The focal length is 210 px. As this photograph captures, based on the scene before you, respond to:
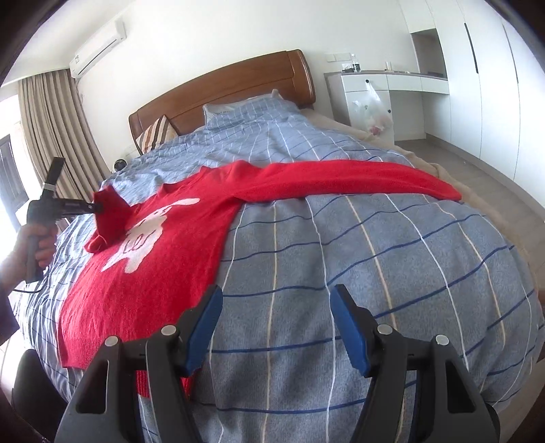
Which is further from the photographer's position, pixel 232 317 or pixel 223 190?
pixel 223 190

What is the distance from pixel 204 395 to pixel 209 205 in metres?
0.267

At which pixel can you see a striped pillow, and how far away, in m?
(155, 135), 1.539 m

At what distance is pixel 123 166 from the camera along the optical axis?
5.798ft

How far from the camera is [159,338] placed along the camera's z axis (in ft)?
0.212

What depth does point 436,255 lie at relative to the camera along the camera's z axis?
129 millimetres

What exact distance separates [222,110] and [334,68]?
1115 mm

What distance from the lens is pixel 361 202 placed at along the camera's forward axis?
0.717ft

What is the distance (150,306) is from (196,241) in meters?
0.101

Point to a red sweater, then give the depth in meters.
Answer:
(177, 238), 0.265 meters

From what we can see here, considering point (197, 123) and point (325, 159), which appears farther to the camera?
point (197, 123)

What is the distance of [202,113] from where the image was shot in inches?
60.94

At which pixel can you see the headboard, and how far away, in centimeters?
[238, 78], 140.8 centimeters

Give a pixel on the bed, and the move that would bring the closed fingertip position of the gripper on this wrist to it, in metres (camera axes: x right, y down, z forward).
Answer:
(374, 272), offset (0.074, -0.007, 0.015)

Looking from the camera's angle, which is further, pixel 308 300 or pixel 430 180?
pixel 430 180

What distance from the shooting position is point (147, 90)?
1422 mm

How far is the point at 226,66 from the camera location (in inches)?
53.01

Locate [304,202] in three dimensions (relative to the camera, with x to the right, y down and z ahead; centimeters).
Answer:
(3.9, -4.2, 27.5)

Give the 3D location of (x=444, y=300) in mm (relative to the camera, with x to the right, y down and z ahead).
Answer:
(114, 45, 103)

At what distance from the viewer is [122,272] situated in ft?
0.765

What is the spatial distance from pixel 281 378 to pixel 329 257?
0.369 ft
